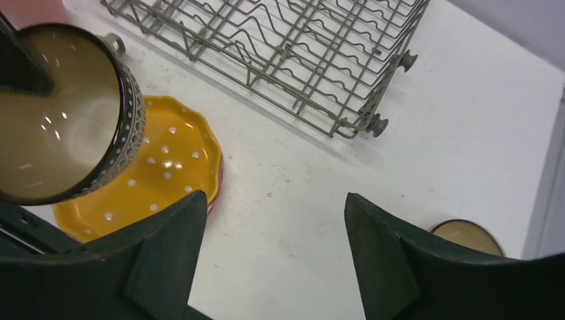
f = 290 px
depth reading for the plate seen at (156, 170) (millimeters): 354
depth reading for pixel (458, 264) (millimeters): 56
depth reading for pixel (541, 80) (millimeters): 567
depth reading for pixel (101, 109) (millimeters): 214
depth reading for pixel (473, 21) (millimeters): 578
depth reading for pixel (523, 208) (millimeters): 489
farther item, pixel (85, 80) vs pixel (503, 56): pixel (503, 56)
